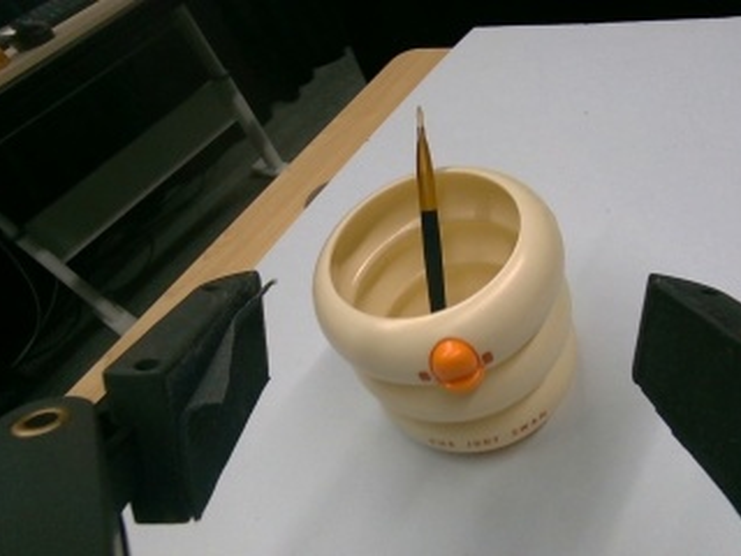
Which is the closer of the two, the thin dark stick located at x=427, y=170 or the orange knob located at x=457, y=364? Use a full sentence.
Comparing how far the thin dark stick located at x=427, y=170 and the orange knob located at x=457, y=364 are from the camera, the nearer is the orange knob.
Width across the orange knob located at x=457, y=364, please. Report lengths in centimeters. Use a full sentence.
The width across the orange knob located at x=457, y=364 works out to 1.8 cm.
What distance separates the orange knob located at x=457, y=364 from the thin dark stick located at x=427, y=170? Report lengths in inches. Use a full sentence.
The distance from the orange knob located at x=457, y=364 to the thin dark stick located at x=427, y=170 is 3.3 in.
